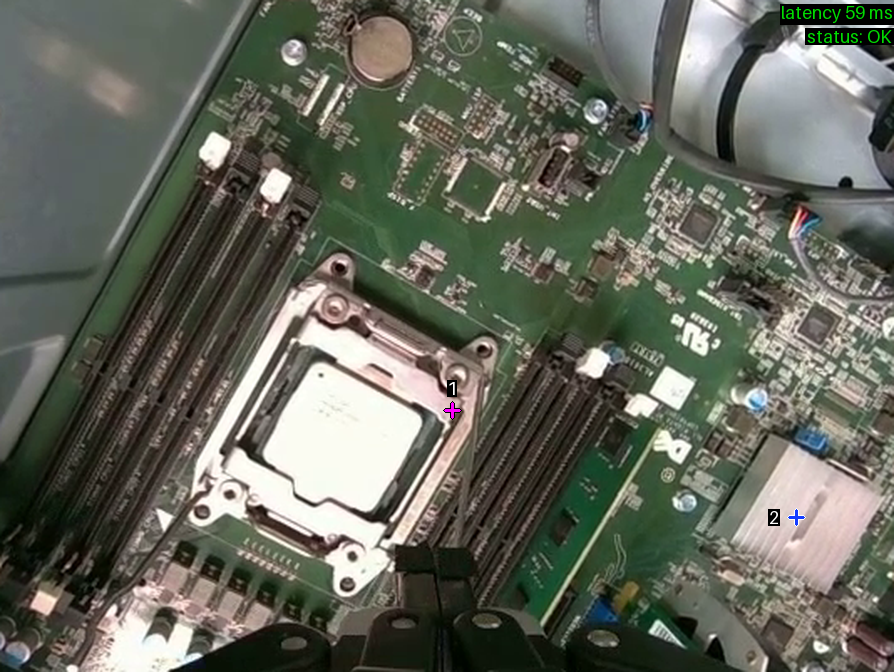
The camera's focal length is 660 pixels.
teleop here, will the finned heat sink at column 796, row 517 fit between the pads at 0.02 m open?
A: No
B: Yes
A: No
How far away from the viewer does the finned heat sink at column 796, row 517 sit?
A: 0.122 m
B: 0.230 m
B: 0.230 m
